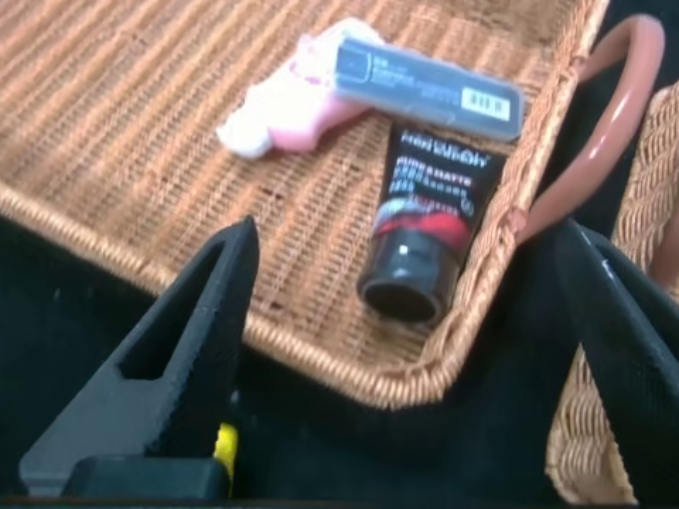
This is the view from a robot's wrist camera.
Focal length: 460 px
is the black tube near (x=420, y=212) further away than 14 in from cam no
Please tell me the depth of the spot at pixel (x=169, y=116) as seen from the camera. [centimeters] 30 cm
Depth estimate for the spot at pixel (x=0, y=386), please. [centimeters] 25 cm
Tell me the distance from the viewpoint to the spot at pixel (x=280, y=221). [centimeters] 28 cm
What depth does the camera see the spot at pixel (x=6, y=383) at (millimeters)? 248 mm
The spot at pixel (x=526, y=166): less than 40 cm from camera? yes
